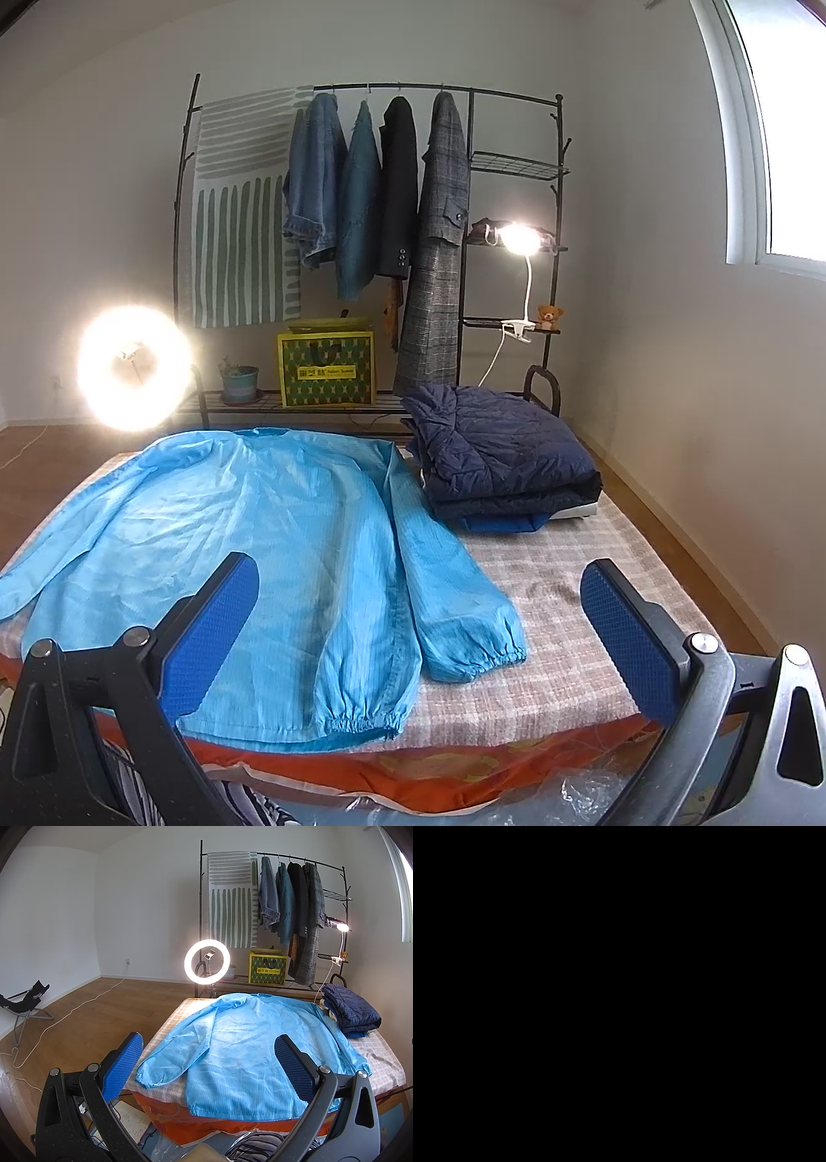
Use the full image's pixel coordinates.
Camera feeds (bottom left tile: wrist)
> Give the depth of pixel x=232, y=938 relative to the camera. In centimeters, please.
130.3 cm
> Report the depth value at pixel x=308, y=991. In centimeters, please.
122.7 cm
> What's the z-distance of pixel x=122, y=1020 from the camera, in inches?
50.3 in
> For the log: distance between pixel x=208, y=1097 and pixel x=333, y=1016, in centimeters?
67.4 cm
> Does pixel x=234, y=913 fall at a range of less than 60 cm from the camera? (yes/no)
no
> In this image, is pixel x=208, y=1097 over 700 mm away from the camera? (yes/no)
no
